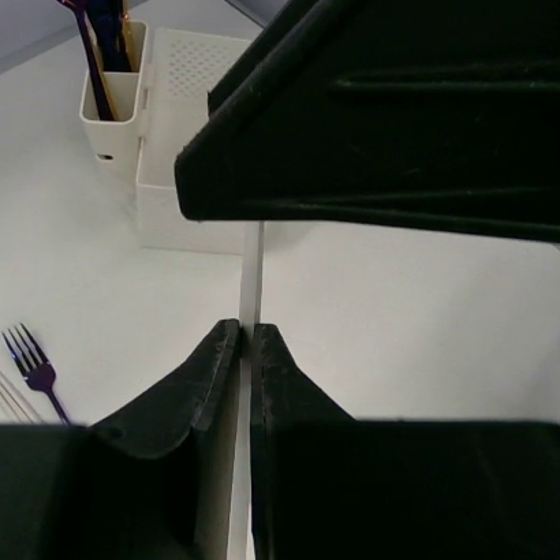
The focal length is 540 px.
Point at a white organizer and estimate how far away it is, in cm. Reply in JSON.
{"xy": [186, 63], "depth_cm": 56.8}
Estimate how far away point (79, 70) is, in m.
0.617
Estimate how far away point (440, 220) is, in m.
0.091
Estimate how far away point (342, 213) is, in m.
0.096
